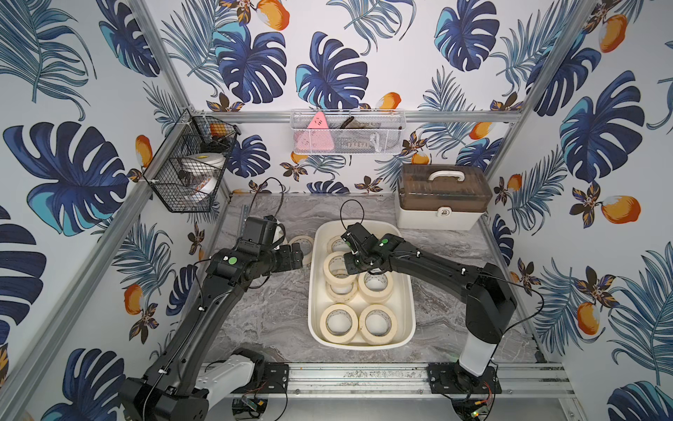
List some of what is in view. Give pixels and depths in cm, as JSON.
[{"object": "black wire basket", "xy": [186, 171], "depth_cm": 82.2}, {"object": "white object in basket", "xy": [198, 170], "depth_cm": 82.2}, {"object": "brown lidded storage box", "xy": [443, 196], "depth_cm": 93.7}, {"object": "aluminium base rail", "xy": [326, 379], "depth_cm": 76.8}, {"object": "pink triangular object", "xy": [317, 137], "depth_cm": 88.6}]
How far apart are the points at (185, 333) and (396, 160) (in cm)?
96.9
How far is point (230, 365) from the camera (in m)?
0.593
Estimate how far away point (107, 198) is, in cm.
62.1
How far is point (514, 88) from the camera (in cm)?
89.0
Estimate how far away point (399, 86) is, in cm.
88.3
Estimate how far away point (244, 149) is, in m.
1.075
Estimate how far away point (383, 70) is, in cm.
84.7
